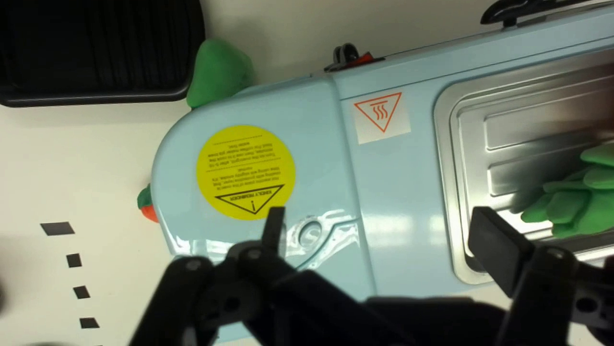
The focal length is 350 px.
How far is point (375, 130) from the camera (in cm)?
23.1
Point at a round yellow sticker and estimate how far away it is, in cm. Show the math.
Location: (246, 174)
Edges: (196, 172), (294, 172)
Size in the image = 294 - 196 = 98 px
Physical size ≈ 6.4 cm
Distance from the camera = focal length · physical size / size in the image = 350 · 6.4 / 98 = 22.9 cm
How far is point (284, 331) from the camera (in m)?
0.098
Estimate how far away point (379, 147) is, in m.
0.234
